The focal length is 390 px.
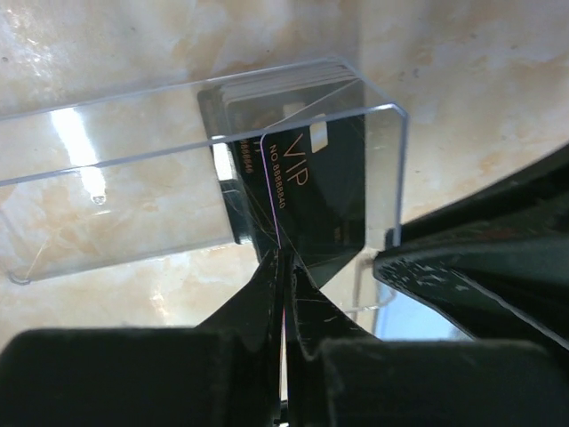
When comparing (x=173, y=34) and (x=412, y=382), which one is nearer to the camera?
(x=412, y=382)

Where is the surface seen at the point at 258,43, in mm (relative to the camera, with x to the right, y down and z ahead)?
(-11, -70, 158)

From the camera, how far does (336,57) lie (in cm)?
16.6

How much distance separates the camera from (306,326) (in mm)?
79

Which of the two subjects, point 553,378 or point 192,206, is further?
point 192,206

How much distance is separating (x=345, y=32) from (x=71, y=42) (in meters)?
0.110

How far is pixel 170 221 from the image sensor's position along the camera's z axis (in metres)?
0.204

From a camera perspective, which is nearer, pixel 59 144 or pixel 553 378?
pixel 553 378

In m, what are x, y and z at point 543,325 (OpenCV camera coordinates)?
(0.076, 0.033, 0.112)

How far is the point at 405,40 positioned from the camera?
0.545 feet

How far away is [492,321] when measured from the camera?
0.431 ft

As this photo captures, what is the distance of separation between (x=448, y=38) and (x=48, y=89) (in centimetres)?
17.2

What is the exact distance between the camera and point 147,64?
0.514 ft

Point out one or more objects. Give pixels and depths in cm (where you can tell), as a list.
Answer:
- clear box (122, 178)
- black card (317, 190): 16.3 cm

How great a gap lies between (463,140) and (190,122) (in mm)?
139

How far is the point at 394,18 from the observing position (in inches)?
6.30

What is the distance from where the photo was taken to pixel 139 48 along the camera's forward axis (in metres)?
0.153
